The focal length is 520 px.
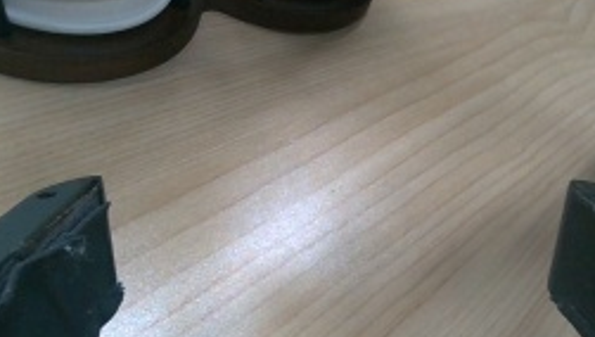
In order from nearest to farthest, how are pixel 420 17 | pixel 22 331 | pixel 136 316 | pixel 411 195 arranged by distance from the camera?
pixel 22 331, pixel 136 316, pixel 411 195, pixel 420 17

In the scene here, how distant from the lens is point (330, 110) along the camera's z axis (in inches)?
8.28

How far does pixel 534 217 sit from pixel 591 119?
9.5 centimetres

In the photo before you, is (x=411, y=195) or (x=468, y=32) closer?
(x=411, y=195)

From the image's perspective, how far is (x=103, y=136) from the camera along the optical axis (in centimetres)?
16.9

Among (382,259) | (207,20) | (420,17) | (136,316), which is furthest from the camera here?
(420,17)

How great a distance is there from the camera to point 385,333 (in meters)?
0.154

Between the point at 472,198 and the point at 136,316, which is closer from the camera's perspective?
the point at 136,316

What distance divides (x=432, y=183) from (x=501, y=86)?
0.298ft

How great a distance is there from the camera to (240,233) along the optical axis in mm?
161

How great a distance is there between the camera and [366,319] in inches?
6.12

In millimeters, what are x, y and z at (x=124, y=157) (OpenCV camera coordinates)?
(-55, -3, 166)

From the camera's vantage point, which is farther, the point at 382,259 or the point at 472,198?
the point at 472,198

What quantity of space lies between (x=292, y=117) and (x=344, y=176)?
32 millimetres

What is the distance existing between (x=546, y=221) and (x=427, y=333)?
0.277 feet

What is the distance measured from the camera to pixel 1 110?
0.163 metres

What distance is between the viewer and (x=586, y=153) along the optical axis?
24.9 centimetres

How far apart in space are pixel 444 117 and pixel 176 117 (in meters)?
0.118

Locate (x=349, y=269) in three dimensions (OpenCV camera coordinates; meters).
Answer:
(0.017, 0.033, 0.165)

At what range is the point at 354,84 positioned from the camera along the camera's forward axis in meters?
0.226

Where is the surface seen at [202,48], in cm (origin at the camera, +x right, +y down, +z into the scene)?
(-3.8, -4.7, 21.0)

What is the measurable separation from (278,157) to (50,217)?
112 mm

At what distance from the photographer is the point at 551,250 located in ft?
0.652
